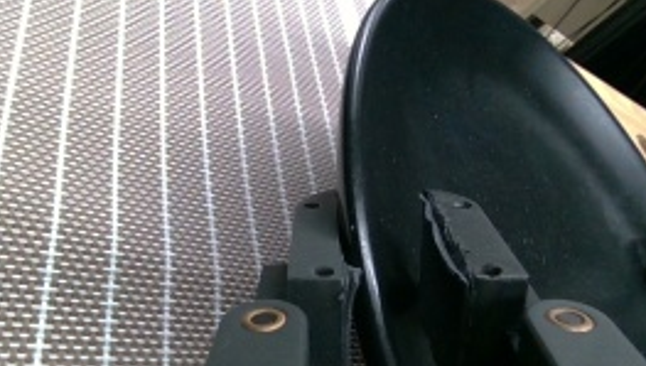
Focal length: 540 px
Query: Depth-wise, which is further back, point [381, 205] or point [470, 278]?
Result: point [381, 205]
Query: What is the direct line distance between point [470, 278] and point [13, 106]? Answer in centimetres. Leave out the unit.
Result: 11.7
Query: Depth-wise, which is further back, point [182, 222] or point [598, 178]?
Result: point [598, 178]
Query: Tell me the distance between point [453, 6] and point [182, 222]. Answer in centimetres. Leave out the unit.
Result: 12.3
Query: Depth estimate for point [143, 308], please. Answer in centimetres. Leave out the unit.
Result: 12.2
